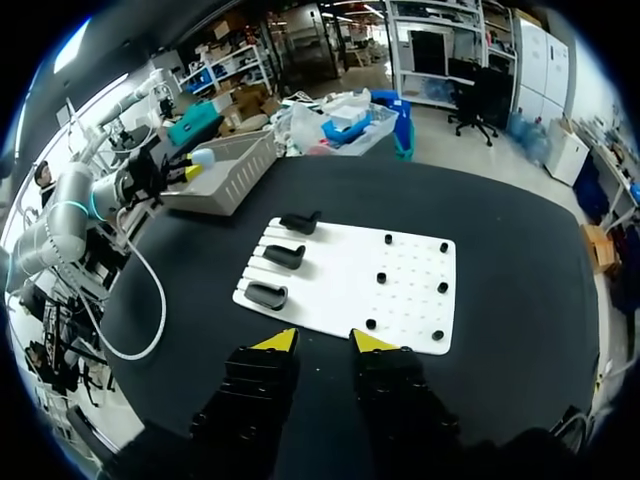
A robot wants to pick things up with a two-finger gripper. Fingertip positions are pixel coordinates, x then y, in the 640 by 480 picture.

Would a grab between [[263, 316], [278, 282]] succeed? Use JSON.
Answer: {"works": true}

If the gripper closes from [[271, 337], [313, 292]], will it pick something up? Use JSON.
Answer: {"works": false, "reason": "slips"}

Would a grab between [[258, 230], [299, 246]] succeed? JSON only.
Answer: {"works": false, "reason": "misses"}

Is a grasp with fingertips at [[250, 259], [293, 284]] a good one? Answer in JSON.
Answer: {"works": false, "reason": "slips"}

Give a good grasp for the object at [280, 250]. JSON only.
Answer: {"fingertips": [[281, 275], [293, 247]]}

